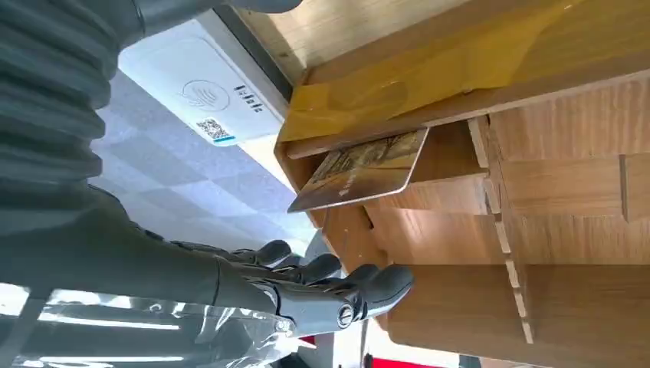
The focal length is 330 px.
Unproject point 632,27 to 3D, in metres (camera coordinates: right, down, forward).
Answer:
(0.101, -0.052, 0.109)

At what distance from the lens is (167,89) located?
21.3cm

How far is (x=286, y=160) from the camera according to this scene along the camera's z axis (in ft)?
0.607

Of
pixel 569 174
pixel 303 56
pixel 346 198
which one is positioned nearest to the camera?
pixel 346 198

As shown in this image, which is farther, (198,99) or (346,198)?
(198,99)

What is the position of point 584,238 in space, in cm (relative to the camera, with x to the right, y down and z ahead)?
(15.1, 3.0, 19.2)

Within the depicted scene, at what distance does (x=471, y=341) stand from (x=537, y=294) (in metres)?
0.053

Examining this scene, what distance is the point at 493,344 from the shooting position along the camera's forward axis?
8.27 inches

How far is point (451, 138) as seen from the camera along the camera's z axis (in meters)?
0.158

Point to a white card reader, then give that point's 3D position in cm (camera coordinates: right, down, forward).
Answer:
(201, 95), at (-8.0, -5.9, 21.3)

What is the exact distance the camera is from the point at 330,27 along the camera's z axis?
0.611ft

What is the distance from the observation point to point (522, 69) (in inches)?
4.87

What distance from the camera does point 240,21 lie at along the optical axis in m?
0.184

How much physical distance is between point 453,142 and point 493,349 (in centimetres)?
14.2

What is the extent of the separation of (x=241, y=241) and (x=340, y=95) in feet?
9.952

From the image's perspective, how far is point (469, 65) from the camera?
0.138 m

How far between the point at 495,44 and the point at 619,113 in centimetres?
5.5

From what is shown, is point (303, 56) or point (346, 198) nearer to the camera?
point (346, 198)
